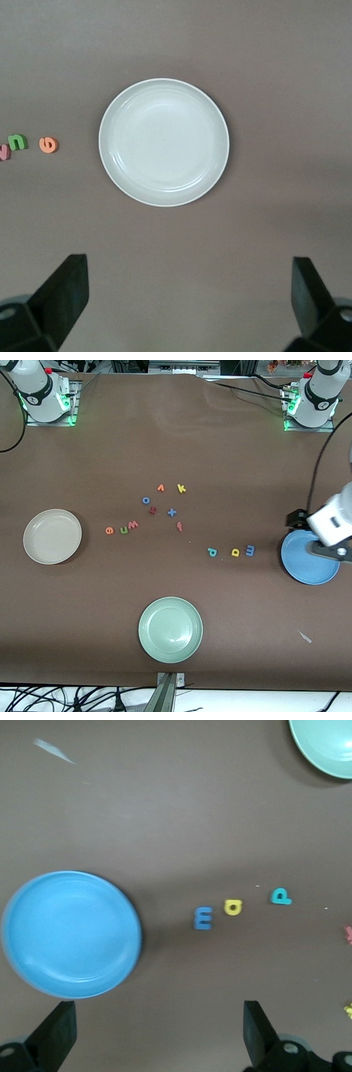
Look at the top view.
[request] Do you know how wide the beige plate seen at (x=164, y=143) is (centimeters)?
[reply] Approximately 20.0 cm
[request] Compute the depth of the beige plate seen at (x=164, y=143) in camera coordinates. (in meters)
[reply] Approximately 0.548 m
